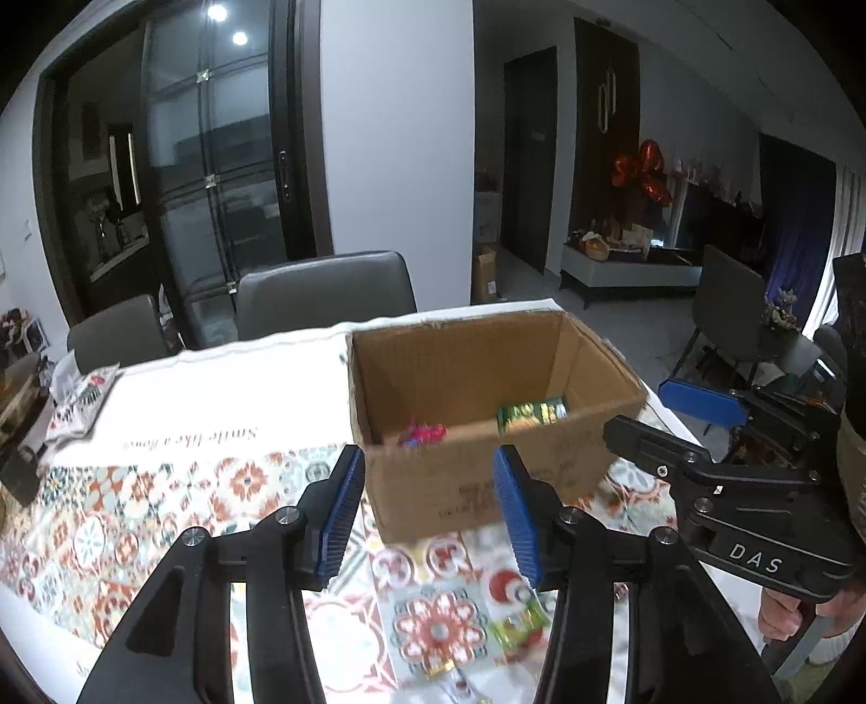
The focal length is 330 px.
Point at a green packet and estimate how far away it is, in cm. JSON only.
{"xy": [518, 416], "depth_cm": 37.6}
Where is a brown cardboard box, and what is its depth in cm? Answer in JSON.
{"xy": [452, 372], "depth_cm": 35.7}
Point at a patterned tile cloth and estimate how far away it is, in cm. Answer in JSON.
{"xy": [419, 595], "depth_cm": 24.8}
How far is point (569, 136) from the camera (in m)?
1.896
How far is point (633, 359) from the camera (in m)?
1.756
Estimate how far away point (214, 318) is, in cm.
139.5
